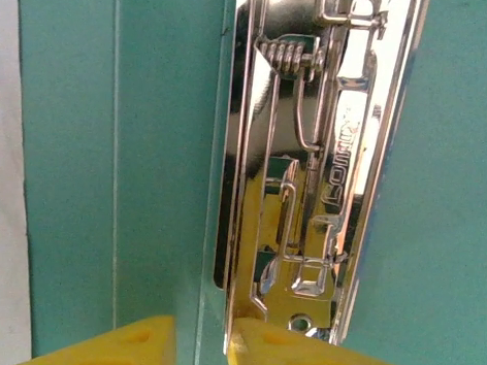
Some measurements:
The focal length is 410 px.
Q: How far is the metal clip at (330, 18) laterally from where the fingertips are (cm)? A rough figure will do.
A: 2 cm right
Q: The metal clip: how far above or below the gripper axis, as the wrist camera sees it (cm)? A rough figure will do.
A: 7 cm up
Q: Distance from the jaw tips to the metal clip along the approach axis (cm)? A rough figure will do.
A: ~1 cm
